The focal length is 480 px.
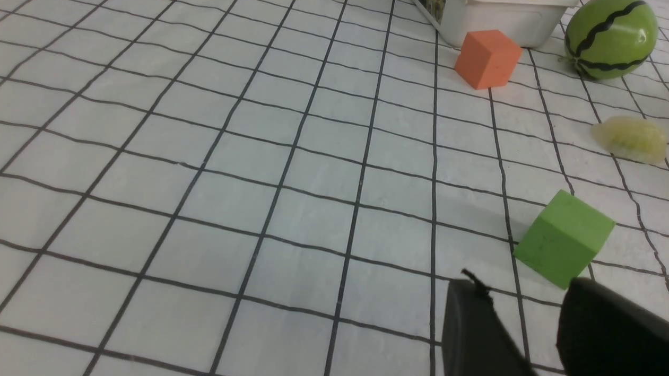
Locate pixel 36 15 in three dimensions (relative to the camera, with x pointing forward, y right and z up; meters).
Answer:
(0.384, -0.237, 0.137)

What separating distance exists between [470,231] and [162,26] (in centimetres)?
29.9

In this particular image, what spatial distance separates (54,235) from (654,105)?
0.509 m

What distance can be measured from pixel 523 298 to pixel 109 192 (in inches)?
9.23

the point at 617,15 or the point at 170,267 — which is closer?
the point at 170,267

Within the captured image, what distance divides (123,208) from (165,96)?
4.27 inches

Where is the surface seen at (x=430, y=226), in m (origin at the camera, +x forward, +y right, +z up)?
(0.290, 0.058, -0.023)

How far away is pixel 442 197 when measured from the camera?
0.311 m

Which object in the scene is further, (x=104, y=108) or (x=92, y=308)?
(x=104, y=108)

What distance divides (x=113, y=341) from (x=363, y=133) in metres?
0.209

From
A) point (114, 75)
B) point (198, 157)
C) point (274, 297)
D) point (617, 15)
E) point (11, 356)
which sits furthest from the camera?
point (617, 15)

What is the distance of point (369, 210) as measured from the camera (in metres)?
0.290

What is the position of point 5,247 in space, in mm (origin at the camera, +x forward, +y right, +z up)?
(229, -156, -28)

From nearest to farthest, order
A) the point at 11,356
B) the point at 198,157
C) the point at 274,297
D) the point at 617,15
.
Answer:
the point at 11,356
the point at 274,297
the point at 198,157
the point at 617,15

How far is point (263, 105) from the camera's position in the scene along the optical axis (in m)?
0.348

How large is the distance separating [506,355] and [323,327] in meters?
0.150

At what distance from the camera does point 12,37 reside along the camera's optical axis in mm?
354

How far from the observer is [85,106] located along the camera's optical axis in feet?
1.029

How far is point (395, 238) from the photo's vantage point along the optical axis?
278mm

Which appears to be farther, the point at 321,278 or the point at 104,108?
the point at 104,108

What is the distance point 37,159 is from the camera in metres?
0.273

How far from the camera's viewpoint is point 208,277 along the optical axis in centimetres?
23.6

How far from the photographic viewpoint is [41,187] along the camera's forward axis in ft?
0.850
